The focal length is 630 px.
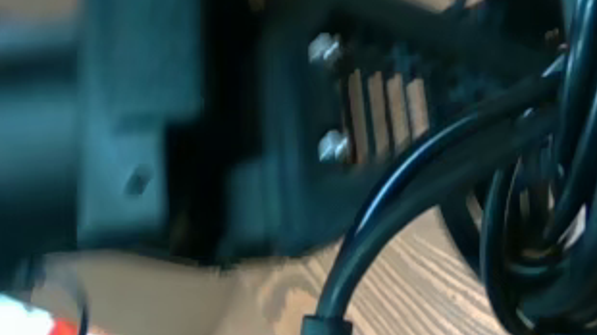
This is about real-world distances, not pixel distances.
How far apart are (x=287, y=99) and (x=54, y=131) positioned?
4.4 centimetres

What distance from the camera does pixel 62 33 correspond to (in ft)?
0.41

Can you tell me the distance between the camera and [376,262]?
50.6cm

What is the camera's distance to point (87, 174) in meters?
0.10

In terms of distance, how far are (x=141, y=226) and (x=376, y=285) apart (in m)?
0.41

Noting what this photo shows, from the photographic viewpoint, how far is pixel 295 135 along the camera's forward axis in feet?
0.39

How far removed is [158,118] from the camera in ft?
0.32

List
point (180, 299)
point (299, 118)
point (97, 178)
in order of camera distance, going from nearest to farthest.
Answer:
point (97, 178), point (299, 118), point (180, 299)

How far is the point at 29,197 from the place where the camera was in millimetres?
121

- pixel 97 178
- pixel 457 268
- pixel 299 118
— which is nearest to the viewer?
pixel 97 178

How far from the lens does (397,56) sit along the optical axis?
13.6 centimetres

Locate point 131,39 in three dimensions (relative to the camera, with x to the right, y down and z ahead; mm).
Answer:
(-26, -20, 100)

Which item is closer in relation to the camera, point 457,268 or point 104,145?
point 104,145

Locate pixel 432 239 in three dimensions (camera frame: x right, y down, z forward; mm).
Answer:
(95, 51, 443)

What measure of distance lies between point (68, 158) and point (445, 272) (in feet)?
1.09

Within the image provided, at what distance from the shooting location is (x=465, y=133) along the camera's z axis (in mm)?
114

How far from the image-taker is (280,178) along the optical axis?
0.12 meters

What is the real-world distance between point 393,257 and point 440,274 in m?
0.07

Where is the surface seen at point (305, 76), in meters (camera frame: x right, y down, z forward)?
(0.001, -0.018, 0.124)

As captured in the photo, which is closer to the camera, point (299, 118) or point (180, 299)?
point (299, 118)

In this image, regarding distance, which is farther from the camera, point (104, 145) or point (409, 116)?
point (409, 116)

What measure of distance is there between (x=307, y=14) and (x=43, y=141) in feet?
0.19
